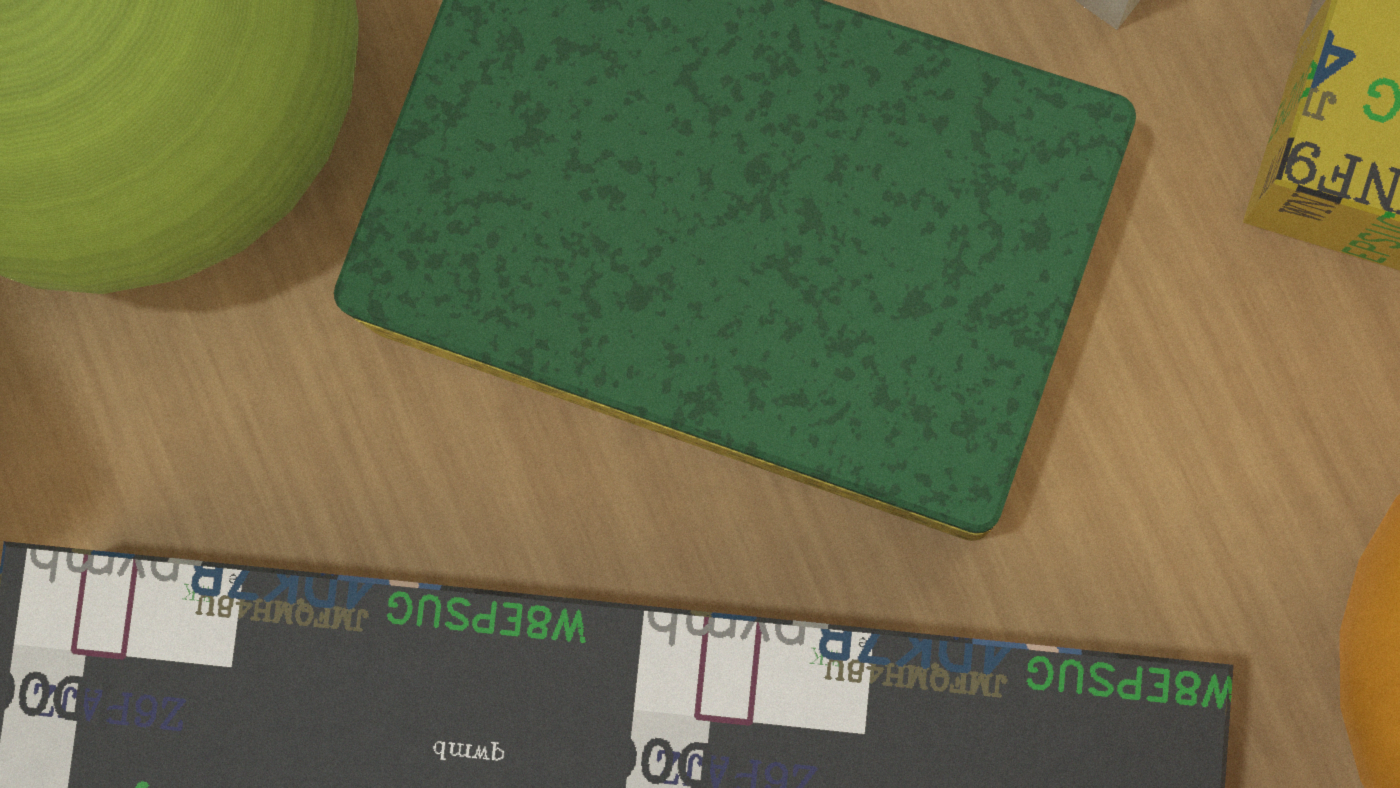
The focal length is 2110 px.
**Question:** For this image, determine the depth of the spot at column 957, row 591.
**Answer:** Approximately 34.9 cm

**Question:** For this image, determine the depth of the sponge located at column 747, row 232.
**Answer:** Approximately 33.3 cm

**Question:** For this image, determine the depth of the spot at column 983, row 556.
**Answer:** Approximately 35.0 cm

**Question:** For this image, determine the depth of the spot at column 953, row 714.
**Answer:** Approximately 30.9 cm

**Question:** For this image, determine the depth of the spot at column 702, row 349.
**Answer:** Approximately 33.1 cm

